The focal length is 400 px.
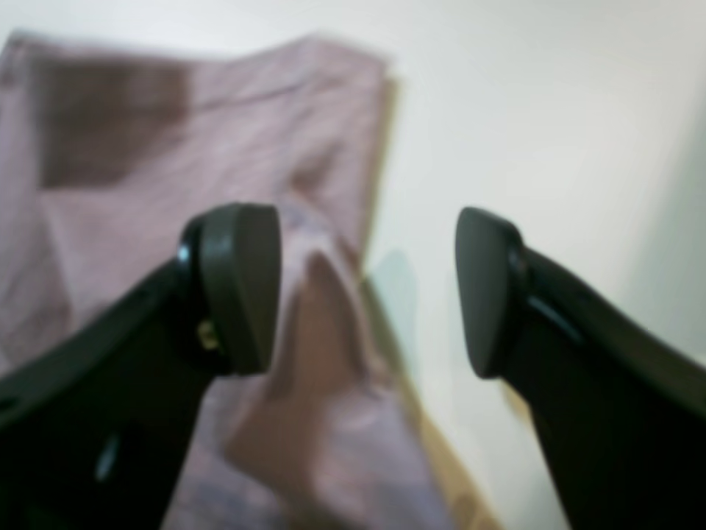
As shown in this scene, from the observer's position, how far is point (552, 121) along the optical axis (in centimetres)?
13.6

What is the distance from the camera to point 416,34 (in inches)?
5.54

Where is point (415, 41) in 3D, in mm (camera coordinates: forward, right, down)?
(140, 22, -78)

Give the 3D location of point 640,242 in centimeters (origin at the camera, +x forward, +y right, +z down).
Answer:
(13.1, 9.6, -0.7)

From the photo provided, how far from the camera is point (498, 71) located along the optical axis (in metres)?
0.139

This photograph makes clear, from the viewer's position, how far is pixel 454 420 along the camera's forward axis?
4.92 inches

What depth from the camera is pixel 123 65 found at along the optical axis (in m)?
0.143

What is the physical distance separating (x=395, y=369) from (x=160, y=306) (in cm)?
7.5

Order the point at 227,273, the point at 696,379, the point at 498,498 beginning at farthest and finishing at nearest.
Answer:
1. the point at 498,498
2. the point at 227,273
3. the point at 696,379

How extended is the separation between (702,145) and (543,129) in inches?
2.21

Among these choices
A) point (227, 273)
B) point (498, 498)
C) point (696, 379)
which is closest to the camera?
point (696, 379)

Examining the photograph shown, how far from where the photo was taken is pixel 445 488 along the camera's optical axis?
0.402 ft

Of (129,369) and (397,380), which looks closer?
(129,369)

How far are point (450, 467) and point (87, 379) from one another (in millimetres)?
105

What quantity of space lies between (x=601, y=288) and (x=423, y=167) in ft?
0.232

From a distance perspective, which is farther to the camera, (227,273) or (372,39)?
(372,39)

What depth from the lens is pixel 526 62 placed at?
13.9cm

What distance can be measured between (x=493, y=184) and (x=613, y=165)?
0.042 meters

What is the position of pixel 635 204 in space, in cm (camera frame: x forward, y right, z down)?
(13.2, 9.5, -2.0)

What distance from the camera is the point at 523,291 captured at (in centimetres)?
7.7

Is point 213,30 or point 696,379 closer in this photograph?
point 696,379

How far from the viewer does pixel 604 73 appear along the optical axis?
0.138m
